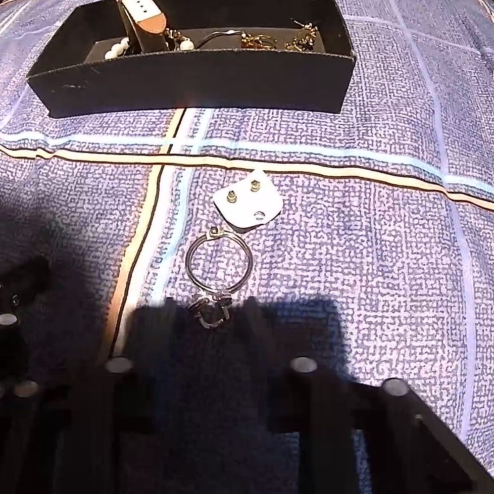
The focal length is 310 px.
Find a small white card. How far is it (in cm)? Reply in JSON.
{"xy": [247, 203], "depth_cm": 14.4}
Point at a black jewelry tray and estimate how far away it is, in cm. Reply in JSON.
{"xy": [72, 78], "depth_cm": 16.0}
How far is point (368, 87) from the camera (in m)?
0.167
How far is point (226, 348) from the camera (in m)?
0.119
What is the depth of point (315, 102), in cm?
16.0
